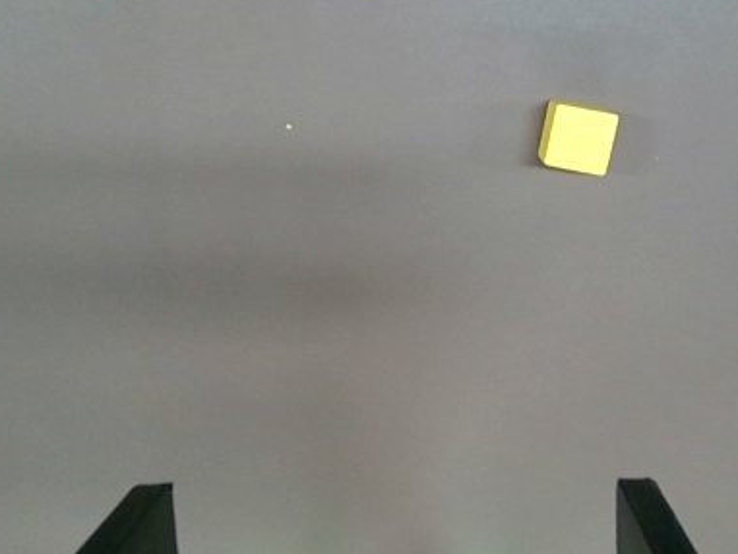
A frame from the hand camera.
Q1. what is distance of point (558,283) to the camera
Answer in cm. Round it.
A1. 65 cm

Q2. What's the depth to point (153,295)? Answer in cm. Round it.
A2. 70 cm

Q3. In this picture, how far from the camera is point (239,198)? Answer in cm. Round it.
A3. 66 cm

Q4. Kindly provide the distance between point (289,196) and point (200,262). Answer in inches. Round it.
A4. 4 in

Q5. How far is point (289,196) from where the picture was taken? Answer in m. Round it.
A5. 0.65 m

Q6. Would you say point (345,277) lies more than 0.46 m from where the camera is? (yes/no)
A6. Yes

